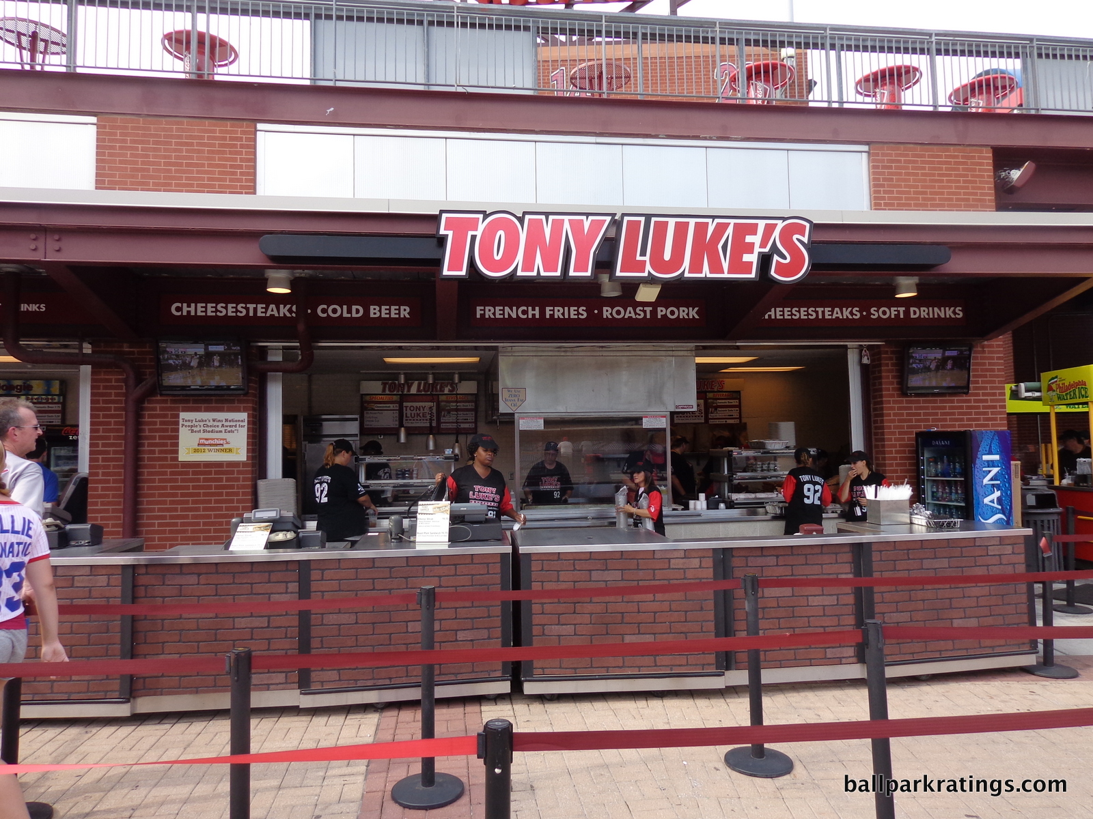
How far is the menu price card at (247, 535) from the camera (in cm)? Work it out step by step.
Edges: (228, 548), (271, 523)
Physical span ~ 35.3 cm
Span in the image = sqrt((271 - 228)**2 + (548 - 523)**2) = 50 px
Focal length ~ 710 px
Distance from the camera = focal length * physical span / span in the image = 710 * 35.3 / 50 = 501.3 cm
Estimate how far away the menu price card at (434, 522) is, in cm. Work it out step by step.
Edges: (432, 501), (432, 543)
Physical span ~ 30.7 cm
Span in the image = 543 - 501 = 42 px
Distance from the camera = focal length * physical span / span in the image = 710 * 30.7 / 42 = 519.0 cm
